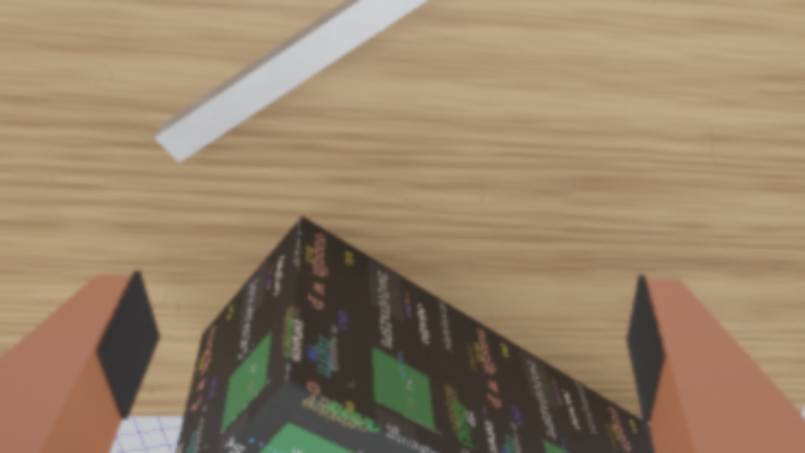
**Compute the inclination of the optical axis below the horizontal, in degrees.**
57

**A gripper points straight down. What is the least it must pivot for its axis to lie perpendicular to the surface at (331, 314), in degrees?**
90

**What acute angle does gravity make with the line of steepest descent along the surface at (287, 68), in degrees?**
89

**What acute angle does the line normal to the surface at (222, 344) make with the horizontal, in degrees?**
0

